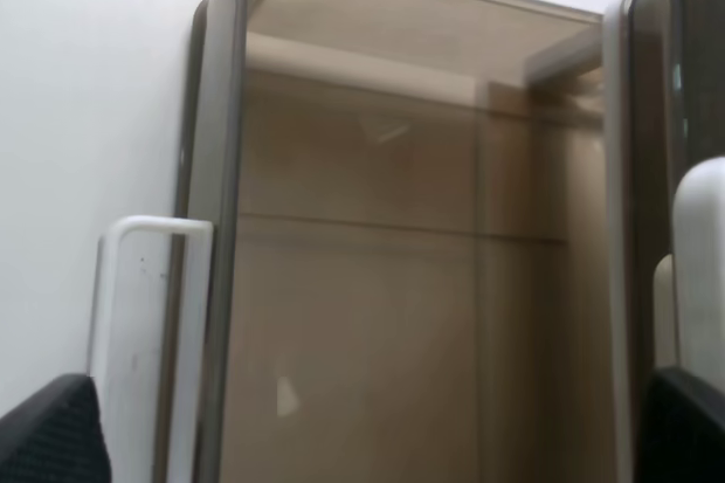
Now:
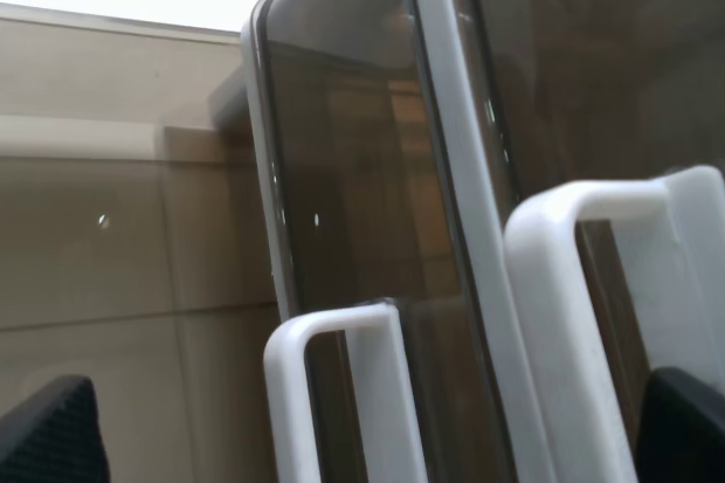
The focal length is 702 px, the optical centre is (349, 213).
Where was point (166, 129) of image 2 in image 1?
[490, 83]
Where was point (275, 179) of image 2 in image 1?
[629, 139]
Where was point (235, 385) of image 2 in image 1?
[518, 302]
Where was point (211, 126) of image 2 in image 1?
[522, 85]
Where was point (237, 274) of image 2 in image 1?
[528, 212]
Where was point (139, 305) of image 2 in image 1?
[456, 225]
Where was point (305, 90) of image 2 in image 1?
[673, 69]
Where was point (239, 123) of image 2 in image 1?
[549, 85]
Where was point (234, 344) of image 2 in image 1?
[520, 269]
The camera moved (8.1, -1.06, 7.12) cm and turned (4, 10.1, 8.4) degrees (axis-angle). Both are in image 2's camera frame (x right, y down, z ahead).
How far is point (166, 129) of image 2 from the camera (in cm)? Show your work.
Match in image 1: (490, 83)
Lens distortion: small
With the camera's turn undone = (490, 83) rotated by (-4, -10.1, -8.4) degrees = (348, 125)
Parallax in x = 348 - 166 = 182 px
Pixels from centre = 348 - 349 = -1 px
Depth = (focal length × move right - pixels from centre × move ahead) / parallax = (702 × 8.1 - (-1) × 7.12) / 182 = (5686.2 - (-7.12)) / 182 = 5693.32 / 182 = 31.3 cm
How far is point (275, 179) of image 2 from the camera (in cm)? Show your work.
Match in image 1: (629, 139)
Lens distortion: small
With the camera's turn undone = (629, 139) rotated by (-4, -10.1, -8.4) degrees = (483, 162)
Parallax in x = 483 - 275 = 208 px
Pixels from centre = 483 - 349 = 134 px
Depth = (focal length × move right - pixels from centre × move ahead) / parallax = (702 × 8.1 - 134 × 7.12) / 208 = (5686.2 - 954.08) / 208 = 4732.12 / 208 = 22.8 cm
